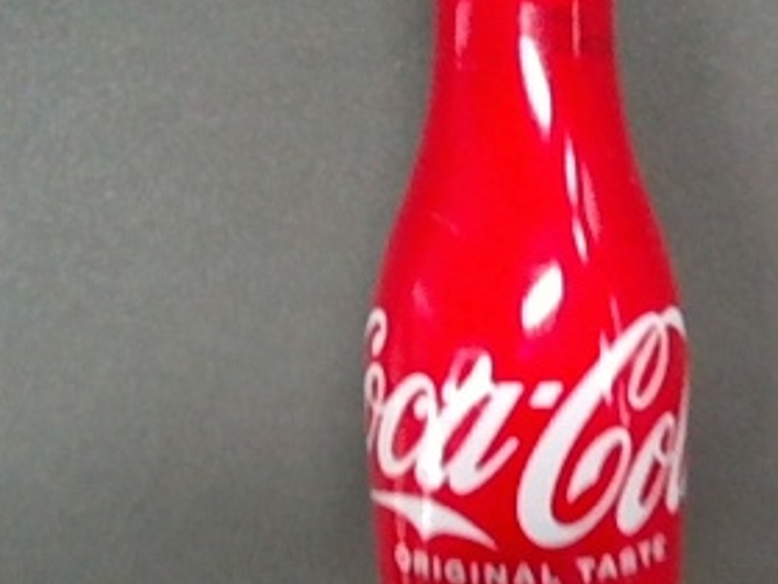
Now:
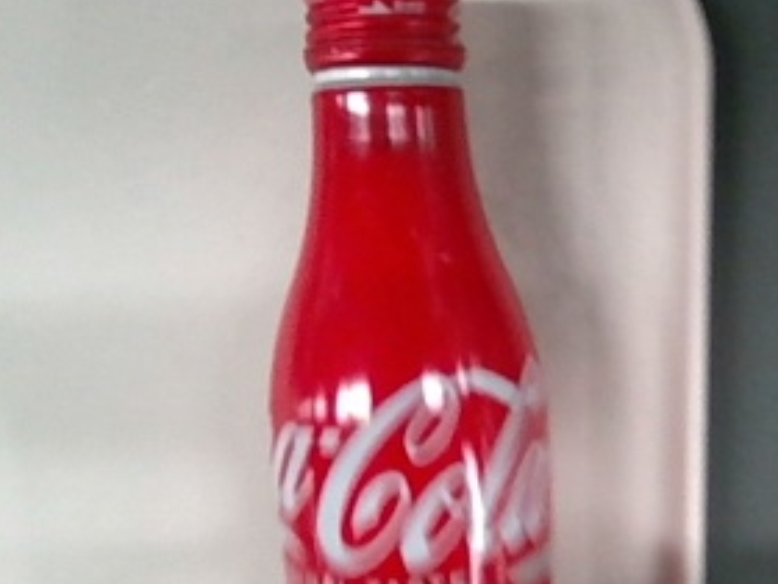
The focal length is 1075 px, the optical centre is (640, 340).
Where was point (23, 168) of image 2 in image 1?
out of view
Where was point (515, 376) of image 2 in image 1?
moved
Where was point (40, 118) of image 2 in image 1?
out of view
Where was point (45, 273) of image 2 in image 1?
out of view
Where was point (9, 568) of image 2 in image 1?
out of view
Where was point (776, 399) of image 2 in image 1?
out of view
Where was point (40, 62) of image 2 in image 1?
out of view
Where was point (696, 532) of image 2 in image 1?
out of view
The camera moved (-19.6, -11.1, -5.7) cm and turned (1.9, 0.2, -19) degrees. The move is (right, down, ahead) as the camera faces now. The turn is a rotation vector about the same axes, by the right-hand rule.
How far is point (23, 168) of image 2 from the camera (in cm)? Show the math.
In image 1: out of view, so can't triangulate
Depth ≈ 23.2 cm
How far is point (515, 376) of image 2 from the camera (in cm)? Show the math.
In image 1: it moved, so can't triangulate
Depth ≈ 20.1 cm
